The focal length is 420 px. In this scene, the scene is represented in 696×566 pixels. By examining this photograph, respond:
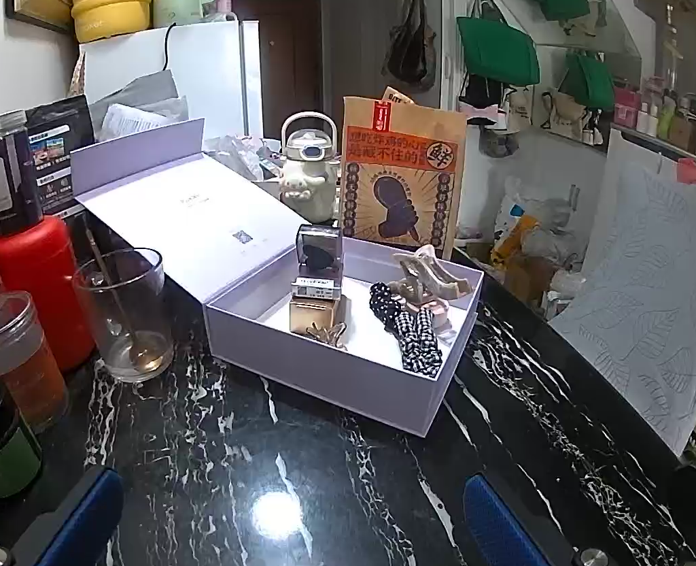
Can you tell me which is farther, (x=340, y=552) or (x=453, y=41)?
(x=453, y=41)

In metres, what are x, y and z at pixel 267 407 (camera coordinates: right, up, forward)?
(-0.068, -0.106, 0.340)

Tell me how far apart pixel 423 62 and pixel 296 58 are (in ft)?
6.542

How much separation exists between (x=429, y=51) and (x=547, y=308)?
1.512 m

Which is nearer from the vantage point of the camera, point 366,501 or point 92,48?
point 366,501

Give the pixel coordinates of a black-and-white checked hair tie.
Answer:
(418, 335)

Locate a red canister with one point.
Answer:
[41, 290]

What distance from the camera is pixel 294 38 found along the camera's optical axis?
3.545 meters

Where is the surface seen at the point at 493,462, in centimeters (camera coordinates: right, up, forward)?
(12.1, -13.7, 29.7)

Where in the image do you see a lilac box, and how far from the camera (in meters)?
[326,375], 0.340 meters

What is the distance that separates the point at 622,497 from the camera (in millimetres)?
261

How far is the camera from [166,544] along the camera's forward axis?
8.42 inches

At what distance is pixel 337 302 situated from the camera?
43.2cm

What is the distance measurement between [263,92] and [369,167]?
370.0cm

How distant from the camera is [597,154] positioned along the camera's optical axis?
1955 mm

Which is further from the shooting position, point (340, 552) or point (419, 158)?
point (419, 158)

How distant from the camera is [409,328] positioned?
16.15 inches

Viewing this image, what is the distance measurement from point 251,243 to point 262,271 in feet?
0.132

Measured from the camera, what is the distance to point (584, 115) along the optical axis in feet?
7.166

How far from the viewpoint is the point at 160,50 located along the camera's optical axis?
3.096 feet
